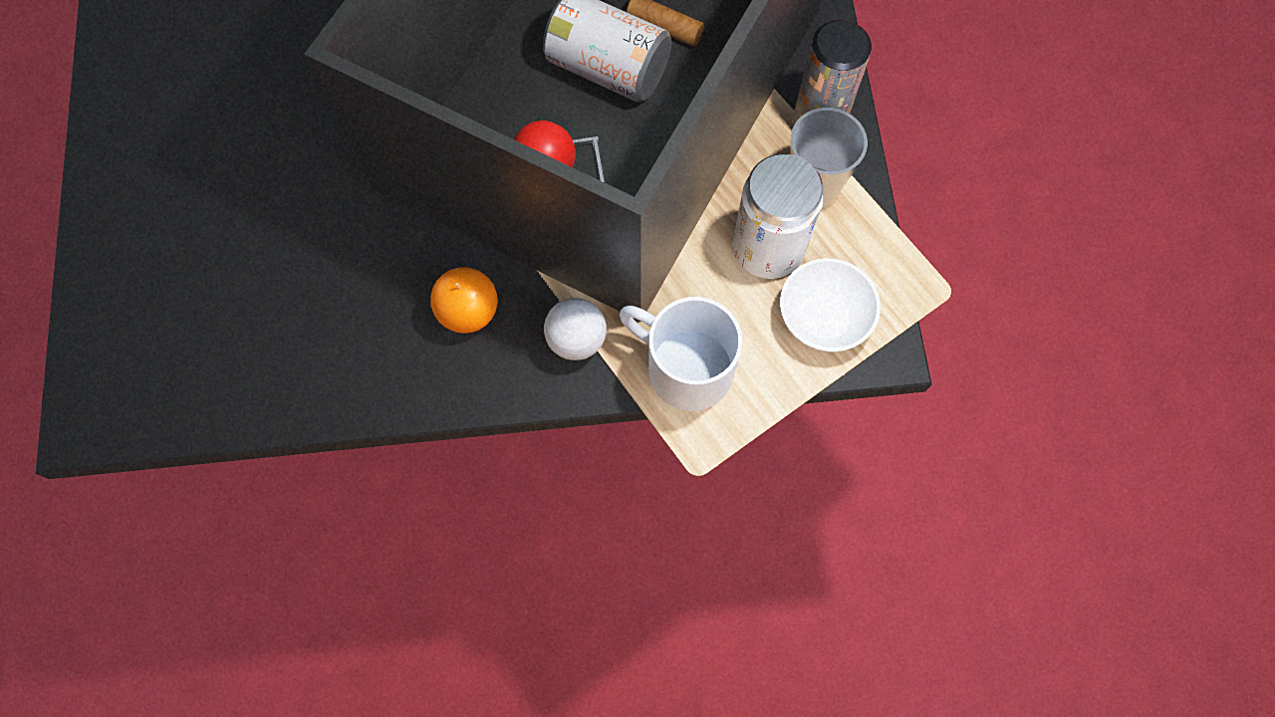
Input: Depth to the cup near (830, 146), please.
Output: approx. 97.8 centimetres
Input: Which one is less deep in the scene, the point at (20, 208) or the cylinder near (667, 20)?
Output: the cylinder near (667, 20)
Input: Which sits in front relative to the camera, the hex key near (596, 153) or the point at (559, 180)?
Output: the point at (559, 180)
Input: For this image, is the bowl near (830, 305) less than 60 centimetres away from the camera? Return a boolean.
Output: false
